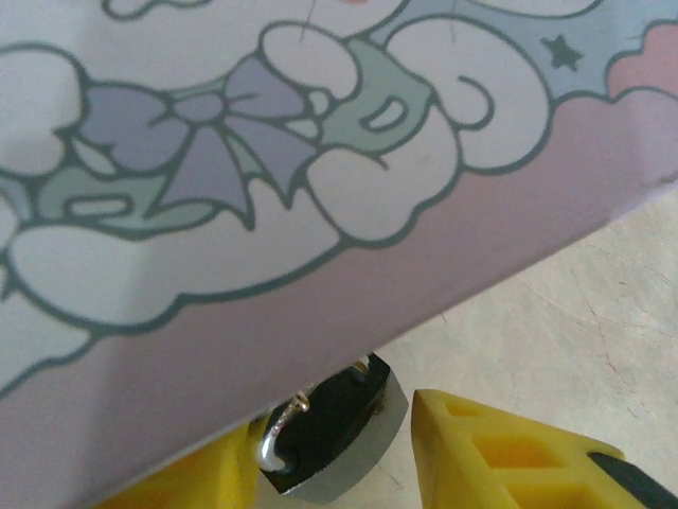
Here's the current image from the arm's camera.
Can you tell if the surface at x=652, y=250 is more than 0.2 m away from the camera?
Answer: no
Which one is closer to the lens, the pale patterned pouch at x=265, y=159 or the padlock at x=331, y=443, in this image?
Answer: It looks like the pale patterned pouch is nearer.
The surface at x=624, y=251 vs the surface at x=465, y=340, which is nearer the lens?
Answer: The nearer one is the surface at x=465, y=340.
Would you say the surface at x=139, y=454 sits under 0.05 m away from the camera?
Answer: yes
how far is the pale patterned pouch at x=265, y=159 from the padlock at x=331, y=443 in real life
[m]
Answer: I'd say 0.065 m.
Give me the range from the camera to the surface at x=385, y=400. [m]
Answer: 0.092 m.
